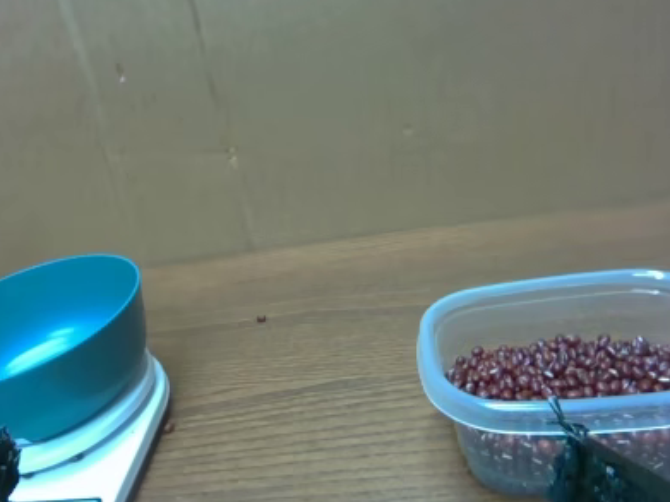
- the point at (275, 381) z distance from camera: 420 millimetres
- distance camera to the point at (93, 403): 337 millimetres
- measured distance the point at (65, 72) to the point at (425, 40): 382 millimetres
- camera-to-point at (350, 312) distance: 493 millimetres
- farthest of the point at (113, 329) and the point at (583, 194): the point at (583, 194)
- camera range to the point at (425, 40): 548 millimetres
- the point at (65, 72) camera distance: 585 millimetres
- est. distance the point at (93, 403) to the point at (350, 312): 231 millimetres
